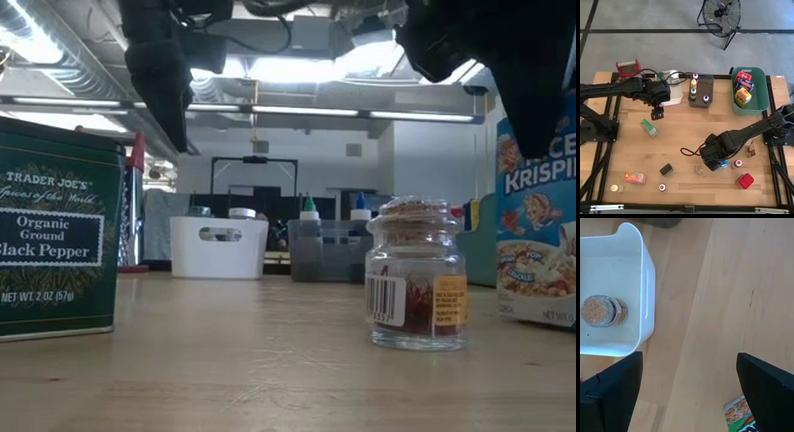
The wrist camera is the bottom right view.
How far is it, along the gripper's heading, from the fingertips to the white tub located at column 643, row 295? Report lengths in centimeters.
10.3 cm

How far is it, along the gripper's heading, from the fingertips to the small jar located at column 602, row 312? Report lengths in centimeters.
11.6 cm

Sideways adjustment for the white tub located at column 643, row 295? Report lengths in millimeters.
40 mm to the left

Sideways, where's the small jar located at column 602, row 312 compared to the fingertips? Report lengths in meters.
0.090 m to the left

